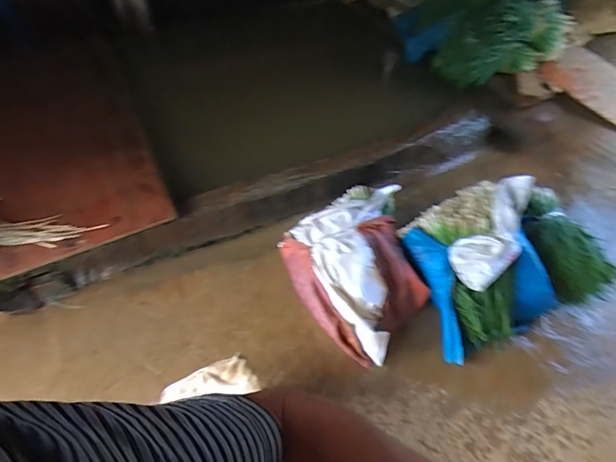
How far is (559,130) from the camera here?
6.977ft

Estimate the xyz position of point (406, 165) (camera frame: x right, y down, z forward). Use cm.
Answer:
(53.4, -35.3, 212.3)

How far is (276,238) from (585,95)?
6.283ft

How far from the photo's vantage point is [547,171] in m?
2.122

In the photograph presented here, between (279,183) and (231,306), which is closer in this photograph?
(231,306)

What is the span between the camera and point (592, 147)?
2091mm

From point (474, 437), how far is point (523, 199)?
87.4cm

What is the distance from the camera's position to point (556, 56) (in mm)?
2167

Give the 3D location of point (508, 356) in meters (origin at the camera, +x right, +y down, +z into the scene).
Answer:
(0.771, 0.484, 1.490)

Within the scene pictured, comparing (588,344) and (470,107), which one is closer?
(588,344)

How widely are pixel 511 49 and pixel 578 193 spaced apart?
86.2cm

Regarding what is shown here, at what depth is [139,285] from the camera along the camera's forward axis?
5.489 ft

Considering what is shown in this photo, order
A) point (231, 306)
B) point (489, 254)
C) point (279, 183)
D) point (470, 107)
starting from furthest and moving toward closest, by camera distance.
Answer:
point (470, 107), point (279, 183), point (231, 306), point (489, 254)

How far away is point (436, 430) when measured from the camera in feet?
4.395

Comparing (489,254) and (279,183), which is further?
(279,183)

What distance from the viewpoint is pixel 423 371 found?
1466mm

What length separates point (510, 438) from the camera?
4.315 ft

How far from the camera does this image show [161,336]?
154.9 cm

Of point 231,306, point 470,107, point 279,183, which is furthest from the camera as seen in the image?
point 470,107

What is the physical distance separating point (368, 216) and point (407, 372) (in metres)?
0.609

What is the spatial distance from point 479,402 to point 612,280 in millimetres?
857

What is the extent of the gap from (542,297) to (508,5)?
61.66 inches

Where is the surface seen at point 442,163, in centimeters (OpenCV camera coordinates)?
(75.1, -37.8, 218.3)
